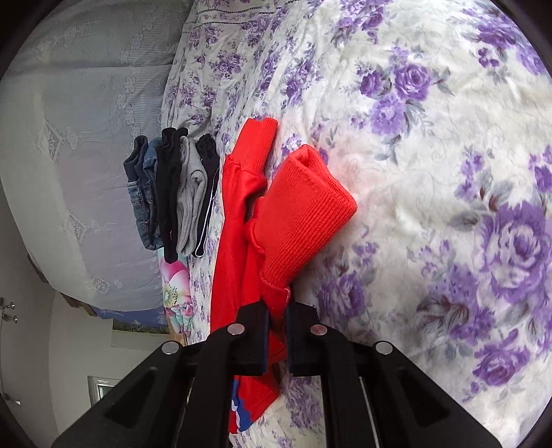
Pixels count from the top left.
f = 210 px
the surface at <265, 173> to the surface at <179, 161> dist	0.22 metres
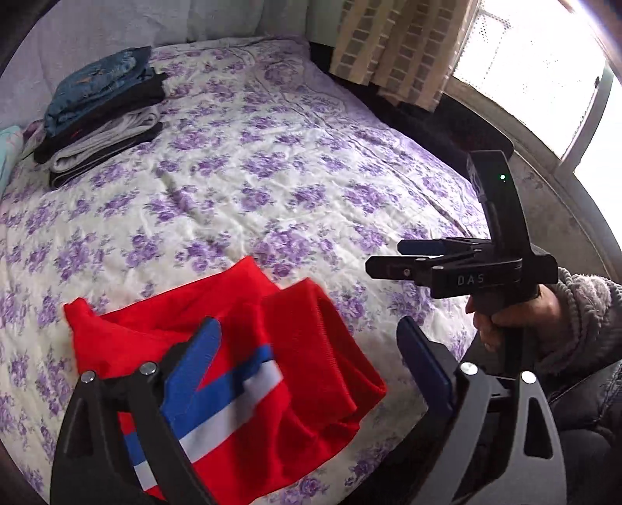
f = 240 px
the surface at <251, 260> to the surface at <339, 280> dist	0.09 metres
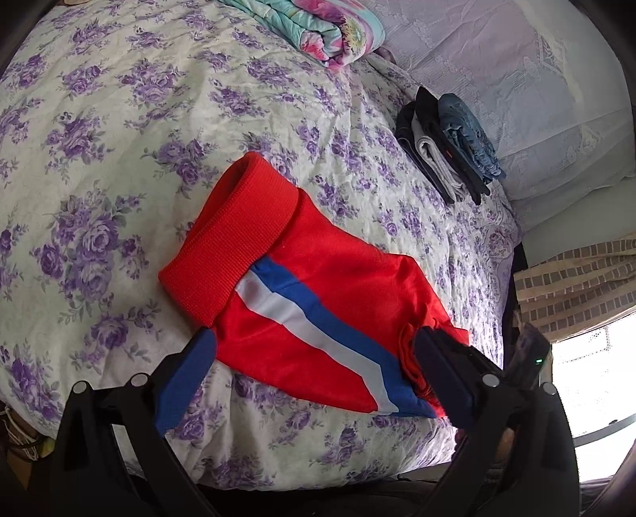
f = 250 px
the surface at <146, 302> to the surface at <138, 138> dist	0.12 metres
